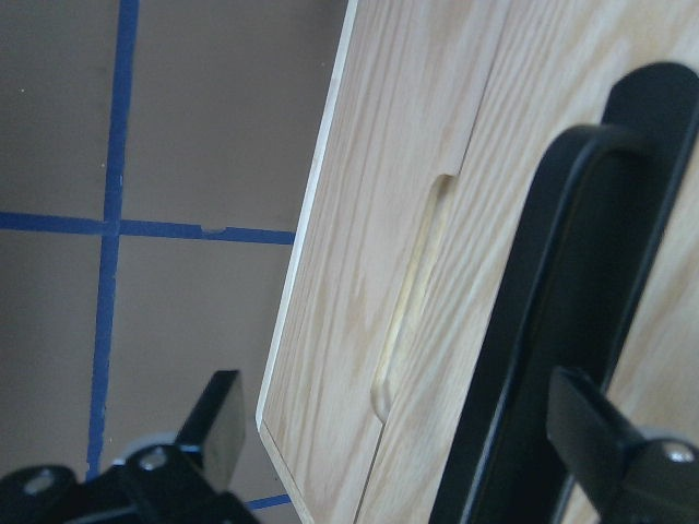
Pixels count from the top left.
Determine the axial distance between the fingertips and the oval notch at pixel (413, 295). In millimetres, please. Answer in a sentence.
The oval notch at pixel (413, 295) lies ahead of the gripper tips, along the gripper axis, by 82 millimetres.
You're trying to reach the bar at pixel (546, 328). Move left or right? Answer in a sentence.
To line up with the bar at pixel (546, 328), the gripper must shift right.
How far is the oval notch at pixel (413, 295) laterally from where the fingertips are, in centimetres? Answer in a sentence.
To line the gripper up with the oval notch at pixel (413, 295), it needs to move 1.2 centimetres to the right.
